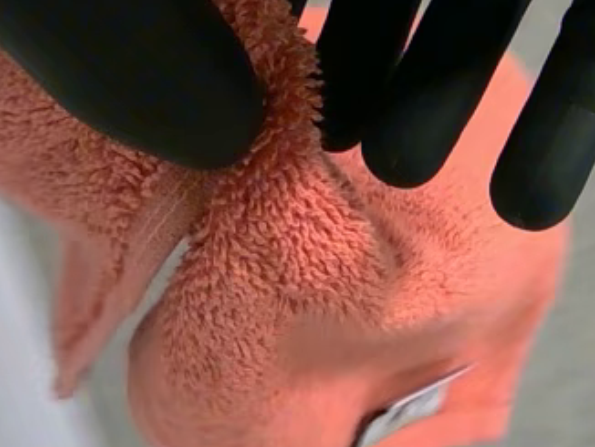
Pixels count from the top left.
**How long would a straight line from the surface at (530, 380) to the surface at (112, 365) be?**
Around 0.352 meters.

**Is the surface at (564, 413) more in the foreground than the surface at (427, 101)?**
No.

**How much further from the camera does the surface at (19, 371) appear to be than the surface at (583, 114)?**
Around 0.454 meters.

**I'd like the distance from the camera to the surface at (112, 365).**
Around 0.638 meters.

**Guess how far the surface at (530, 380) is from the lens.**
Around 0.556 meters.

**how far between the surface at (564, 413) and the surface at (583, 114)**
Around 0.491 meters.

